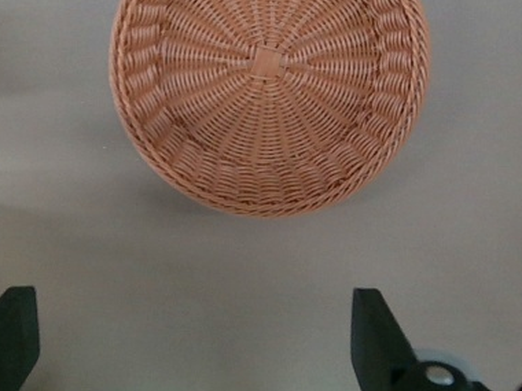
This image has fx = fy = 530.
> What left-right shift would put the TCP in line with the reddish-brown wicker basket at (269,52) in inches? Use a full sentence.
The left-right offset of the reddish-brown wicker basket at (269,52) with respect to the end effector is 2 inches right.
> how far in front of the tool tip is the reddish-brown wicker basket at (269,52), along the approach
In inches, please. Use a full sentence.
The forward distance from the fingertips along the approach axis to the reddish-brown wicker basket at (269,52) is 15 inches.
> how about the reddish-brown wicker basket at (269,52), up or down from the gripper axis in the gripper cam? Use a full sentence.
Seen from the hand camera, aiming at the reddish-brown wicker basket at (269,52) calls for a shift up.
